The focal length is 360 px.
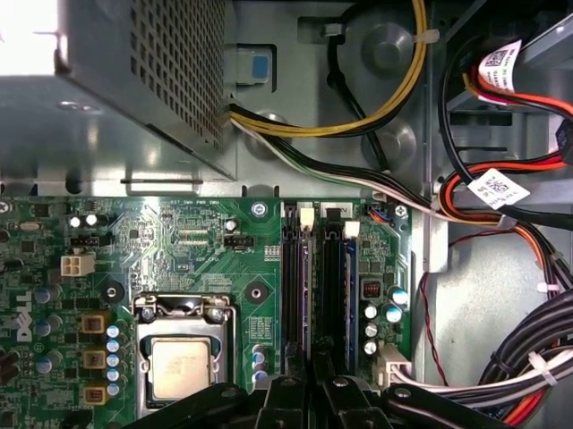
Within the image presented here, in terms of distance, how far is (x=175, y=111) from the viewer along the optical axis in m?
0.087

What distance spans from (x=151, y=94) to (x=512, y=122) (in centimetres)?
19.0

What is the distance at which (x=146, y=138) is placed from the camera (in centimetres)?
7.9

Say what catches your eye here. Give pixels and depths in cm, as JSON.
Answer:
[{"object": "white end latch", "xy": [307, 217], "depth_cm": 16.9}, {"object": "motherboard", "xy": [178, 242], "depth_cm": 18.3}, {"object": "processor socket", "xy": [183, 366], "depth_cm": 17.8}]

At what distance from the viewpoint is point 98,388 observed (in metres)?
0.175

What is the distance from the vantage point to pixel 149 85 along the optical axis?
0.228ft

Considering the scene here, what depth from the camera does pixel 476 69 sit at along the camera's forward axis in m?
0.138

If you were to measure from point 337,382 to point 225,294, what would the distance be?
89 millimetres

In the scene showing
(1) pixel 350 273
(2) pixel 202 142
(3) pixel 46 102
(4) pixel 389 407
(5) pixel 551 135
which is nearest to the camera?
(3) pixel 46 102

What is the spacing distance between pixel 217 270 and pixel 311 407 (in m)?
0.090

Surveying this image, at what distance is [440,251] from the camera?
0.620 ft

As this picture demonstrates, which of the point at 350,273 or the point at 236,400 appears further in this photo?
the point at 350,273

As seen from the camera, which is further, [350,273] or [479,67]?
[350,273]

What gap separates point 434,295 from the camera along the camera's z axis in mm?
197

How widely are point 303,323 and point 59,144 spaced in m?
0.123

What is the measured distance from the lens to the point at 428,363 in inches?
7.60

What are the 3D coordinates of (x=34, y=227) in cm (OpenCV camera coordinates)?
(-13.0, 0.4, 18.2)

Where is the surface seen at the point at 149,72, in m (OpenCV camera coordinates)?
(-0.026, -0.029, 0.069)
